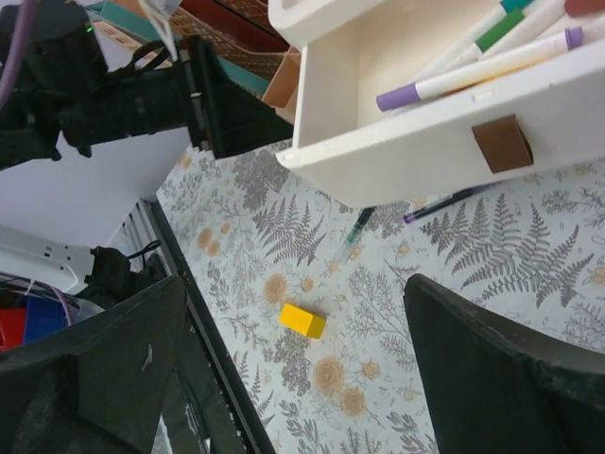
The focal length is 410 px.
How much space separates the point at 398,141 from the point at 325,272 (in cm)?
30.5

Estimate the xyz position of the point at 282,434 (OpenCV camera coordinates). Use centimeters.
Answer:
(-2.3, 23.9, 46.5)

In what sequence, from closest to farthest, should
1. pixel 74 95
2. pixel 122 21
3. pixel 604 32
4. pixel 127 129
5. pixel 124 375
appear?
pixel 124 375 → pixel 604 32 → pixel 74 95 → pixel 127 129 → pixel 122 21

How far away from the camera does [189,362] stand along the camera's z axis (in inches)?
24.15

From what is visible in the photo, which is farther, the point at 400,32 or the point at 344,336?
the point at 344,336

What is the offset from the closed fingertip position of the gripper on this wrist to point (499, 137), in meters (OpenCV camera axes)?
(0.100, -0.064, 0.054)

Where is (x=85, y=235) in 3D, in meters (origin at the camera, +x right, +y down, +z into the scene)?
(-0.501, 0.021, 0.933)

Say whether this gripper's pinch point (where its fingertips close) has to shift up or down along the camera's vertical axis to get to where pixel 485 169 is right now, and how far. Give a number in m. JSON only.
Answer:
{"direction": "up", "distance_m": 0.053}

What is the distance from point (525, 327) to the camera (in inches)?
3.68

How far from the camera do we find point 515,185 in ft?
1.30

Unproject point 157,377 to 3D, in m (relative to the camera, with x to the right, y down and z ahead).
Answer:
(-0.042, 0.044, 0.117)

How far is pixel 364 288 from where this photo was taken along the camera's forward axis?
46.4 cm

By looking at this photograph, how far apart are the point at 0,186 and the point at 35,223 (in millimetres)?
104

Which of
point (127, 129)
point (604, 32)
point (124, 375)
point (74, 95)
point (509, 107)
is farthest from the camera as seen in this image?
point (127, 129)

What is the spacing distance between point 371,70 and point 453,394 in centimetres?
29.3

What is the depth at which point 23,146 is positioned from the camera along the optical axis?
0.34 meters

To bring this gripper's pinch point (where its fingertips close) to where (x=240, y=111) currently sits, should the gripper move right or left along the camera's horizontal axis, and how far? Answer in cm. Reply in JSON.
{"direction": "left", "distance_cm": 5.3}

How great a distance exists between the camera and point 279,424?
1.550ft

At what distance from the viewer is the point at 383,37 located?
341 millimetres

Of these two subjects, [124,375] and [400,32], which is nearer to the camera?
[124,375]

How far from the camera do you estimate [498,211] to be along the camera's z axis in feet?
1.30

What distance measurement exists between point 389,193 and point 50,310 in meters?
0.98

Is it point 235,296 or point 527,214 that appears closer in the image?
point 527,214

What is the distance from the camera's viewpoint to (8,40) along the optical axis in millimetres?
290

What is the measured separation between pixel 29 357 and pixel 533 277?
379mm

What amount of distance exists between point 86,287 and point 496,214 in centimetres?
56.3

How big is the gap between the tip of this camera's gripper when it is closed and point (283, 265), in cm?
41.5
